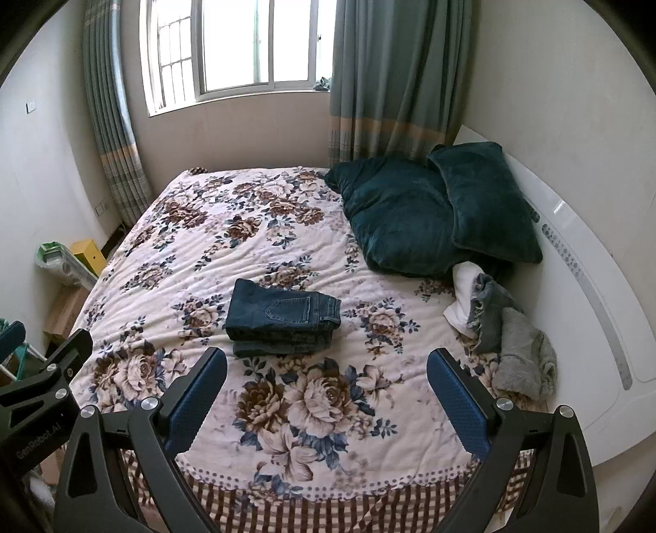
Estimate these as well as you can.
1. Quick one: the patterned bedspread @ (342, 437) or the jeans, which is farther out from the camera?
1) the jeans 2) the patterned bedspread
1
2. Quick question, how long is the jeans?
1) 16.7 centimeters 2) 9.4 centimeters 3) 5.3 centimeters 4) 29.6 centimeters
4
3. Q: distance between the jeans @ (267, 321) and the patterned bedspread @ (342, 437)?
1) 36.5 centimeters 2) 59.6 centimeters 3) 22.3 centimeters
1
